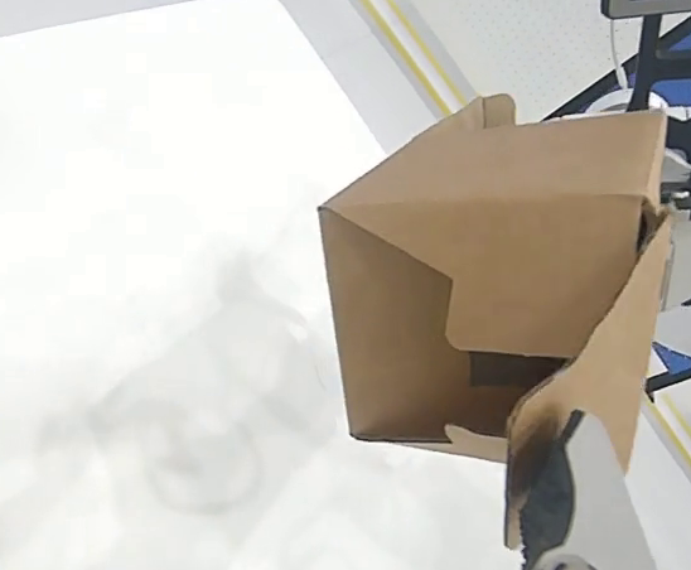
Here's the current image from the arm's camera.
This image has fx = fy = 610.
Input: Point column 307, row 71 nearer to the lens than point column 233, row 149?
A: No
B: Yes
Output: A
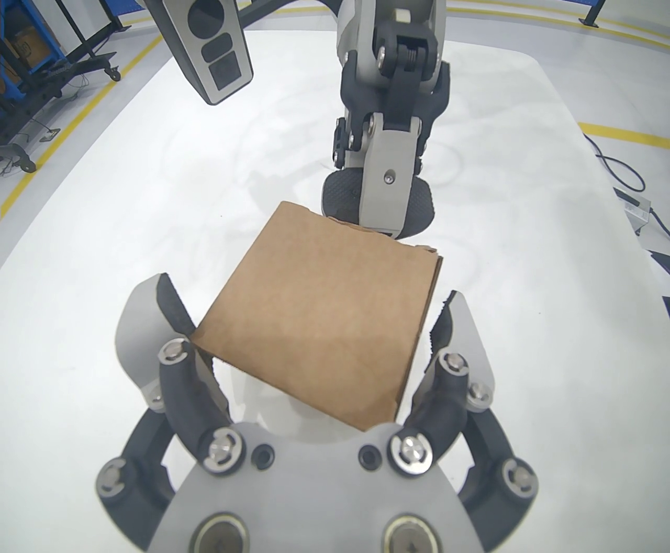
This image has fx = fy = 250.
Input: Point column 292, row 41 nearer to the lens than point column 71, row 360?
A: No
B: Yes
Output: A
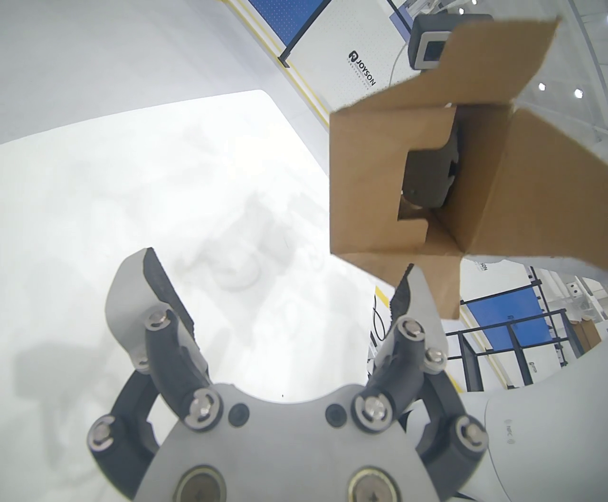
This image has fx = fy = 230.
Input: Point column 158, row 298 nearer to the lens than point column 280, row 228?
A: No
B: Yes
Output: B
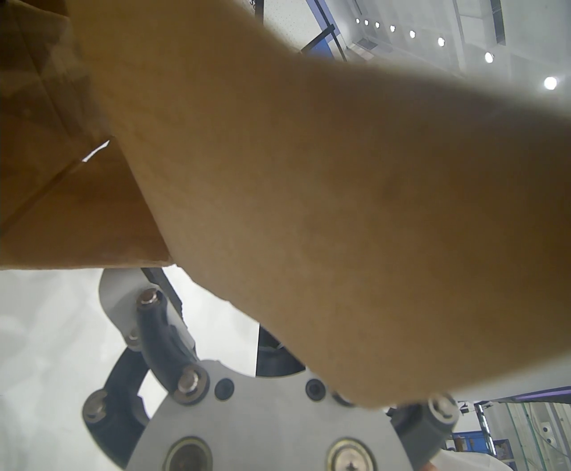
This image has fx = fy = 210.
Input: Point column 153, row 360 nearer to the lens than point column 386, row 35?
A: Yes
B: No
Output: A
